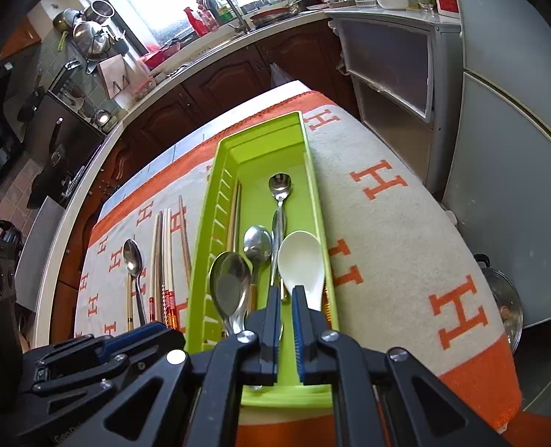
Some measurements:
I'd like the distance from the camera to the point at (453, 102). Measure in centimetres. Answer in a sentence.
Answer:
Relative to the camera, the point at (453, 102) sits at a depth of 40.1 centimetres.
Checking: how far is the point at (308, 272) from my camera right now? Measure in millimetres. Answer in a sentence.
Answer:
The point at (308, 272) lies at roughly 183 millimetres from the camera.
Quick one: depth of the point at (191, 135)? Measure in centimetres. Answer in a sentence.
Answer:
Looking through the camera, the point at (191, 135) is about 49.1 centimetres away.
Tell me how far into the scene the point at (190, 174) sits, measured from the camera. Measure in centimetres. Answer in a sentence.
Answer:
The estimated depth of the point at (190, 174) from the camera is 37.2 centimetres.
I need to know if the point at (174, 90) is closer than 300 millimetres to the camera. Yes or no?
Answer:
no
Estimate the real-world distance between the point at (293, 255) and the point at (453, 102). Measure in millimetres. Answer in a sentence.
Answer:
The vector from the point at (293, 255) to the point at (453, 102) has a length of 628 millimetres.
